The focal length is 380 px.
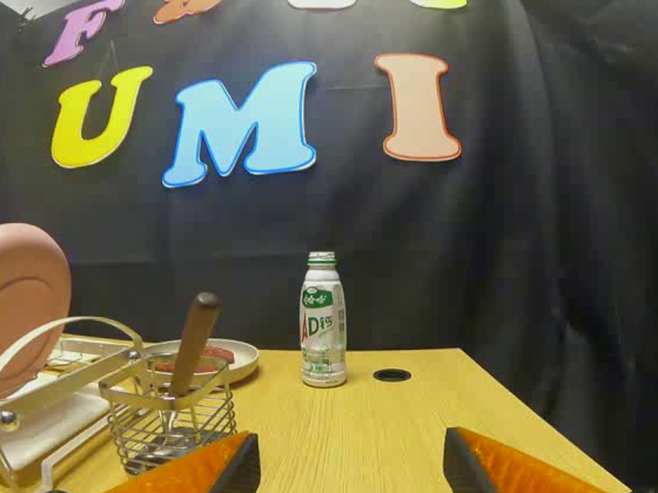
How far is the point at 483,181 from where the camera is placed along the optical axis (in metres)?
0.71

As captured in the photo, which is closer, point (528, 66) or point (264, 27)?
point (528, 66)

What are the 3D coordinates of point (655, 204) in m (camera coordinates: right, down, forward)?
(0.522, -0.097, 0.455)

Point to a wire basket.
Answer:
(169, 418)

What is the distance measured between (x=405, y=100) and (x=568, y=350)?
2.202 feet

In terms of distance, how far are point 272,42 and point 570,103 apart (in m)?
0.68

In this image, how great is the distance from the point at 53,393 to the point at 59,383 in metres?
0.01

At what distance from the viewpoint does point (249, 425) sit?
33.9 cm

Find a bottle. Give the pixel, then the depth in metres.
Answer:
(323, 319), 0.462 metres

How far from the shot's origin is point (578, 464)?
0.634 feet

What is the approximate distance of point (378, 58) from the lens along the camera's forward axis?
0.74 metres

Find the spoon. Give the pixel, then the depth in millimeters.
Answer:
[194,346], 169 millimeters

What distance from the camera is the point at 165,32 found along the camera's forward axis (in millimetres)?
820

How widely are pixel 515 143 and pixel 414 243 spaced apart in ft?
1.11

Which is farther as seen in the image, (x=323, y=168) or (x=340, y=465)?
(x=323, y=168)

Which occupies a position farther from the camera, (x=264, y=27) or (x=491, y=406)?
(x=264, y=27)

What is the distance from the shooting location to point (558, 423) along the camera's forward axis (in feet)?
1.99

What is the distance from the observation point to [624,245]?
52.2cm

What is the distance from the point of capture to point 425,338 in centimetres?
68.0

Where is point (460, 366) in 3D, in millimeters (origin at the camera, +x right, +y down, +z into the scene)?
(192, 201, 516)
